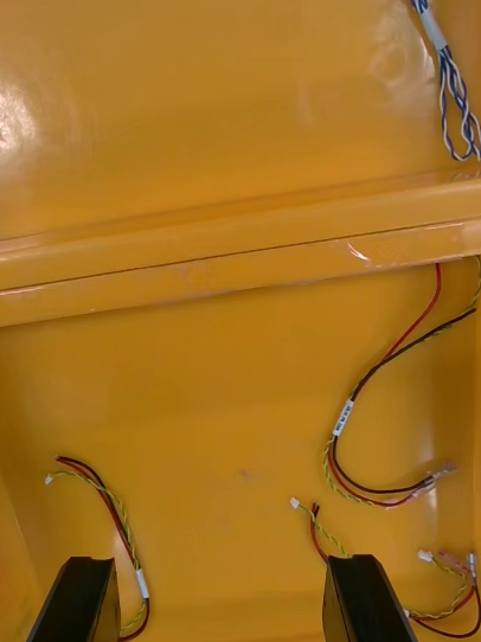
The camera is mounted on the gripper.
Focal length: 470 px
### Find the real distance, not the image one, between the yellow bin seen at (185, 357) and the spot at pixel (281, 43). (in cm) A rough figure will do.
17

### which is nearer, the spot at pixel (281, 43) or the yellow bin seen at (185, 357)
spot at pixel (281, 43)

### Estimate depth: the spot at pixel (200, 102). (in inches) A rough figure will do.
9

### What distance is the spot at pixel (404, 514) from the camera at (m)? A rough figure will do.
0.30

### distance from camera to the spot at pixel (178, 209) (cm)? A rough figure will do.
25

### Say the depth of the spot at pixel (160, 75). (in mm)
234

